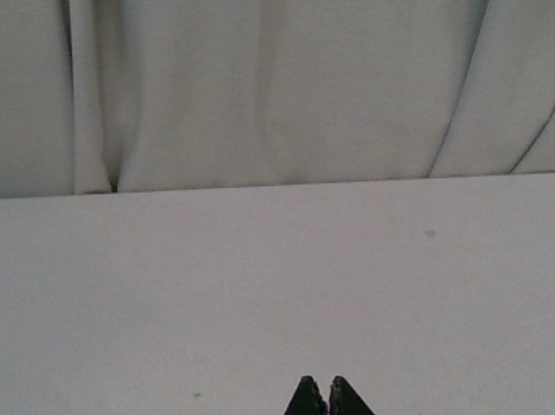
Question: Depth to the spot at x=373, y=188, please. Give it in mm.
Answer: about 570 millimeters

Question: Say the depth of the spot at x=533, y=240. Give it in mm.
Answer: about 496 millimeters

Question: I need to know which is nearer the camera, the spot at x=108, y=299 or the spot at x=126, y=88.
Answer: the spot at x=108, y=299

Question: Of the two, the spot at x=529, y=350 and the spot at x=8, y=146, which is closest to the camera?
Answer: the spot at x=529, y=350

Question: What is the direct line distance between the spot at x=108, y=299 and the spot at x=373, y=188 (mm)?
Answer: about 266 millimeters

Question: How far is the spot at x=21, y=196 from me, looking through this camera (mm)?
Answer: about 533 millimeters

